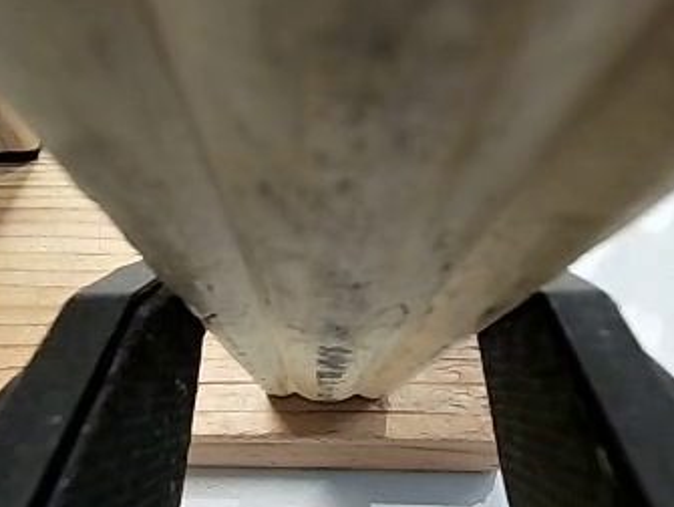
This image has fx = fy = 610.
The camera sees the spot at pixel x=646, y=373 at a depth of 6.4 cm.
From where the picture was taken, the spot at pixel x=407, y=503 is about 15.7 cm away.
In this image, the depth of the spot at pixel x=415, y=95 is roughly 3.9 cm.
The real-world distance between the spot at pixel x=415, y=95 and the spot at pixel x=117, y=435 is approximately 4.8 cm.
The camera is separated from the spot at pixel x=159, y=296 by 7.6 cm.
